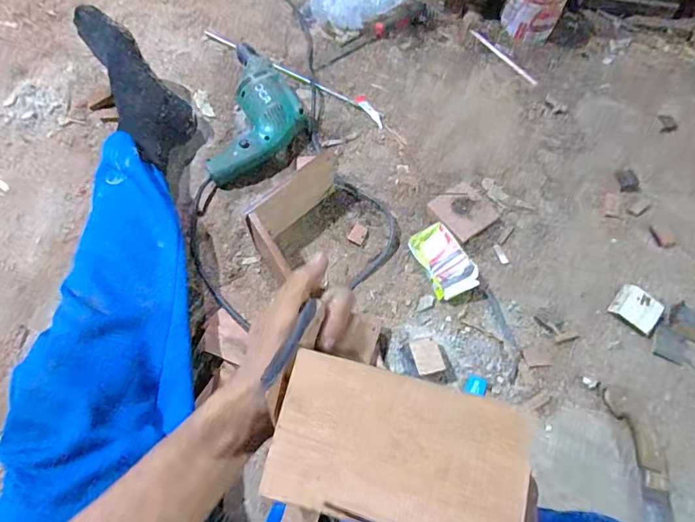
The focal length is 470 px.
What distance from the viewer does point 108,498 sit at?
11.18 inches

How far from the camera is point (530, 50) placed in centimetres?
89.0

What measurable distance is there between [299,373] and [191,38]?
818 millimetres

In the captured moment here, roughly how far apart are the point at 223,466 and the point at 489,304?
42.8cm

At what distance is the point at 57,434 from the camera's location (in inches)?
16.81

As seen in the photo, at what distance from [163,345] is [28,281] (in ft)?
0.894

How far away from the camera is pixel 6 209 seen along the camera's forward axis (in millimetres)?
703

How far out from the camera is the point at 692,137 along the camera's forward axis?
0.810 meters

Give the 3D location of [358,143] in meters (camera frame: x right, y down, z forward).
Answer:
(0.018, -0.191, 0.763)

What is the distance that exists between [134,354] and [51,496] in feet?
0.460

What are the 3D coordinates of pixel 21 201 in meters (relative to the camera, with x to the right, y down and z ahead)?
(-0.496, -0.091, 0.712)

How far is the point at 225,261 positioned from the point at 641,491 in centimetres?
57.7

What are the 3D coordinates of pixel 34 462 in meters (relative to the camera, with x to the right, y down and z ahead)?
(-0.276, 0.178, 0.413)

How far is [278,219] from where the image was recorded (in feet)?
2.194

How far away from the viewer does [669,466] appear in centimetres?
54.4

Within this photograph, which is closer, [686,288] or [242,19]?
[686,288]

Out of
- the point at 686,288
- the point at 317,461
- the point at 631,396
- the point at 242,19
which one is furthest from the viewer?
the point at 242,19

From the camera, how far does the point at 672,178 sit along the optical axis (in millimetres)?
757

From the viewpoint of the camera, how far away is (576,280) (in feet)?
2.163

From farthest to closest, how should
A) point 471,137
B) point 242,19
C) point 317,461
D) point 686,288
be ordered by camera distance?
point 242,19 → point 471,137 → point 686,288 → point 317,461

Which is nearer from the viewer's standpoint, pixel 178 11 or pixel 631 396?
pixel 631 396

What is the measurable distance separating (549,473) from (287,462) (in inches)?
16.20

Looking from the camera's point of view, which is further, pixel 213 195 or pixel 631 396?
pixel 213 195
